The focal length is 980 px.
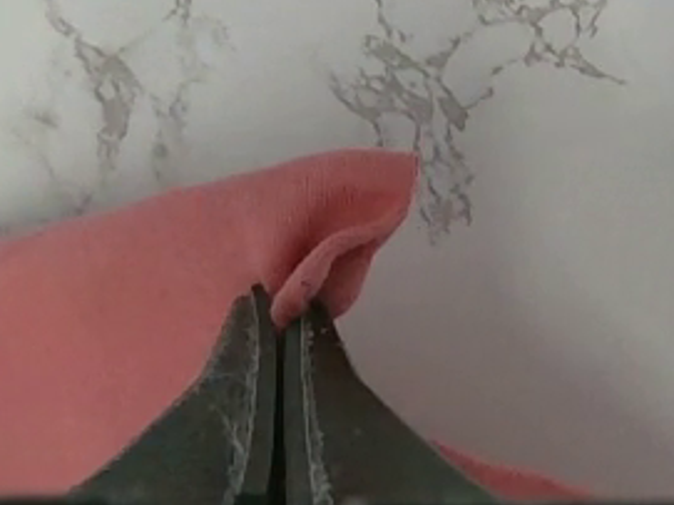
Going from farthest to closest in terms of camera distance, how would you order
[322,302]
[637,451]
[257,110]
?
1. [257,110]
2. [637,451]
3. [322,302]

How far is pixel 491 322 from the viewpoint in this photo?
0.753 feet

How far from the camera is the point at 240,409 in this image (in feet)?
0.33

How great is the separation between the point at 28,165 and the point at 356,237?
125 millimetres

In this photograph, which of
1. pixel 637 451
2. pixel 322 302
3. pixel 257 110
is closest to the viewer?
pixel 322 302

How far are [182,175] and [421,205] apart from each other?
0.204 ft

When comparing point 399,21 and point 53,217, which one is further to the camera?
point 53,217

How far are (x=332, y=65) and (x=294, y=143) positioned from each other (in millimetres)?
21

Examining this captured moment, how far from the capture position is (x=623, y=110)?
8.80 inches

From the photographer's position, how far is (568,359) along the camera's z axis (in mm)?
225

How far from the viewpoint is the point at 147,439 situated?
0.09 metres

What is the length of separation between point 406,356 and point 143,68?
101mm

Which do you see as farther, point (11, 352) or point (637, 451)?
point (11, 352)

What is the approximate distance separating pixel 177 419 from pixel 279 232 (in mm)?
84

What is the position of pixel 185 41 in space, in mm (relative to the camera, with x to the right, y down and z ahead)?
(-40, -55, 249)

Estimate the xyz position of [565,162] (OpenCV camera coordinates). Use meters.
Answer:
(0.053, -0.021, 0.226)

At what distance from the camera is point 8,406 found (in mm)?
247

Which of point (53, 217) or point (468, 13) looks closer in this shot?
point (468, 13)

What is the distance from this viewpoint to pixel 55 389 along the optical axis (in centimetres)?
24.1

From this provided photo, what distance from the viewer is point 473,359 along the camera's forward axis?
0.755ft

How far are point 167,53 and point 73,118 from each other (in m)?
0.03

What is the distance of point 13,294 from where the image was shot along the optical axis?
0.24 m

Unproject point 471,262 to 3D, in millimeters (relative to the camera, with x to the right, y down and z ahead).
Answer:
(31, 2, 231)
